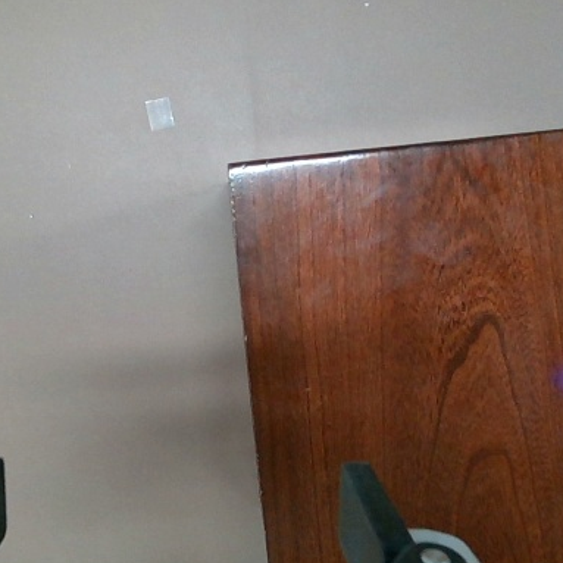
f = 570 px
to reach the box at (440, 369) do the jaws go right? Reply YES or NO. YES
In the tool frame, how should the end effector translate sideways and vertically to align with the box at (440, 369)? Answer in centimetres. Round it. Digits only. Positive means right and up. (16, -3)
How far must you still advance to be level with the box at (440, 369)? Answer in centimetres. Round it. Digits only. 20
